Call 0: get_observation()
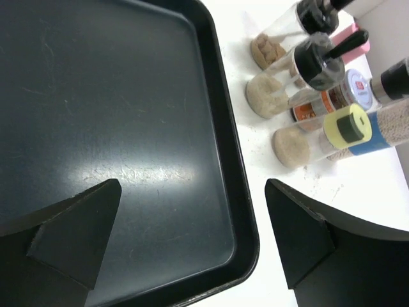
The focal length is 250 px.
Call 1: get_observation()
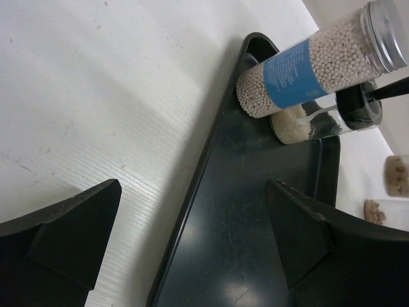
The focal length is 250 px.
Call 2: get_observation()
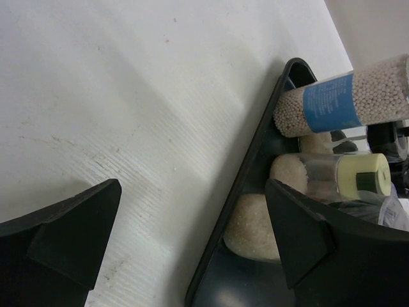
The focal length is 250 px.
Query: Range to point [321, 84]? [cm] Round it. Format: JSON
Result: {"value_cm": 27}
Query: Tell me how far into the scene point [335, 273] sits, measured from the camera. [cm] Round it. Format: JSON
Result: {"value_cm": 7}
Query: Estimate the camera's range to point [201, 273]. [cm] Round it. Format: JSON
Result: {"value_cm": 20}
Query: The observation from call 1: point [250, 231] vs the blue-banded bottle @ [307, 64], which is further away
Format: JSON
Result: {"value": "point [250, 231]"}
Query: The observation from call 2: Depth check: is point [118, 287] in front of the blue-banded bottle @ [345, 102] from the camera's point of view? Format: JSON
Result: {"value": true}
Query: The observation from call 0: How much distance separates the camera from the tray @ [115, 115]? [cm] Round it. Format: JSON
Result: {"value_cm": 24}
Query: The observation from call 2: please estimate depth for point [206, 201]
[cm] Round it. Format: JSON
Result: {"value_cm": 23}
